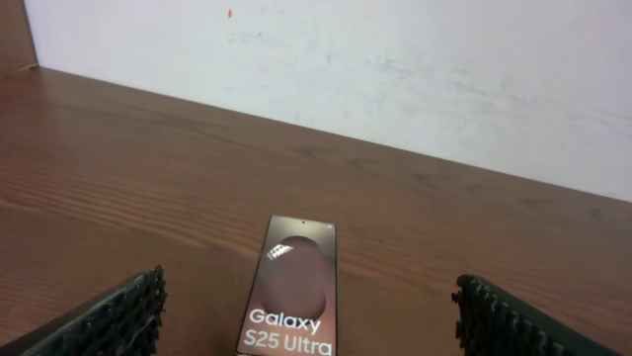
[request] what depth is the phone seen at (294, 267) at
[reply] 30.7 cm
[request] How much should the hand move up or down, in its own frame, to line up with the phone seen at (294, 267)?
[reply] down: 13.9 cm
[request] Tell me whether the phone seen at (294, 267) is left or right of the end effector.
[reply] left
